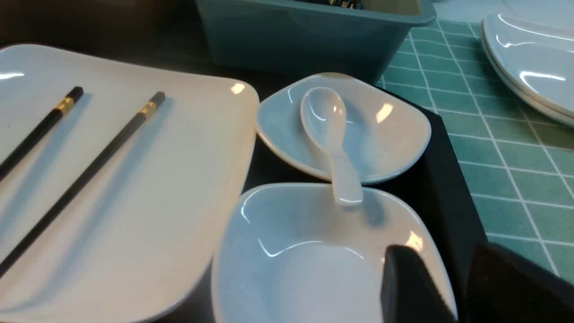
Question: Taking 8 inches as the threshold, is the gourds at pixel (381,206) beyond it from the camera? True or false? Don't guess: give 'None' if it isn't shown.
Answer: None

Question: Locate any tray with one point. Don't guess: give 'None' if it isn't shown.
Answer: (448,179)

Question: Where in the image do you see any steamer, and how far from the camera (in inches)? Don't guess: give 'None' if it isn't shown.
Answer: None

